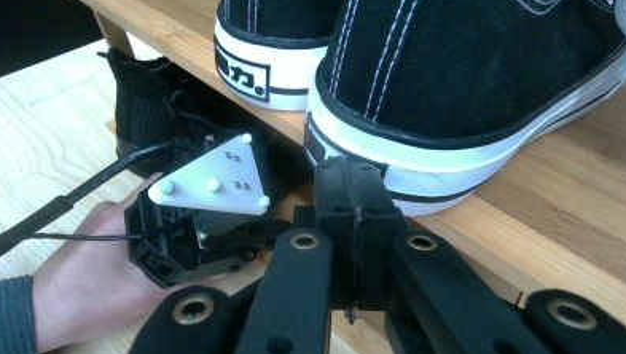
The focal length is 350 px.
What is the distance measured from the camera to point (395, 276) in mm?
72

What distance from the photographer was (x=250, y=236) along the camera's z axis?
25.9 centimetres

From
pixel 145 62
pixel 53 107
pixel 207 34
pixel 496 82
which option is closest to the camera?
pixel 496 82

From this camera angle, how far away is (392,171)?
0.387 ft

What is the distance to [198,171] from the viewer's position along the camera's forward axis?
176mm

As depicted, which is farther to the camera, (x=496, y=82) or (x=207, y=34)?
(x=207, y=34)

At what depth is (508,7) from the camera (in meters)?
0.094

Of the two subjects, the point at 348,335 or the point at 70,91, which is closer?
the point at 348,335

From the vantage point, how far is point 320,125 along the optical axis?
11.5 cm

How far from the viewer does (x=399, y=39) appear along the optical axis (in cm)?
10.4

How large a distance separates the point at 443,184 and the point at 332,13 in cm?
7.6

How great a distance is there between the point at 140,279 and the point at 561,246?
226 millimetres

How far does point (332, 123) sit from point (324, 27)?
0.045 m

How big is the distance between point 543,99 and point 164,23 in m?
0.193

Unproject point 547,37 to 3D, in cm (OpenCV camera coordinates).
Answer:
(6.9, -4.1, 10.1)

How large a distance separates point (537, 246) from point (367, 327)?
183 millimetres

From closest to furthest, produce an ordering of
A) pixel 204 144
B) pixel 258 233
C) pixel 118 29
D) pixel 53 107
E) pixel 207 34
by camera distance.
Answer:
pixel 207 34
pixel 204 144
pixel 258 233
pixel 118 29
pixel 53 107

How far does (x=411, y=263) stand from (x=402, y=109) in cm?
6.2

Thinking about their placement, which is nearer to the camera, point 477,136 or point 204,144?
point 477,136

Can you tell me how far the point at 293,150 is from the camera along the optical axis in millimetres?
320

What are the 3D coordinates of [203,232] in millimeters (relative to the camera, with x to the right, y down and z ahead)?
(-66, 33, 207)

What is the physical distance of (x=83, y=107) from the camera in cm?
42.1

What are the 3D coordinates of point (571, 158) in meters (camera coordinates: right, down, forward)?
(0.118, -0.008, 0.158)
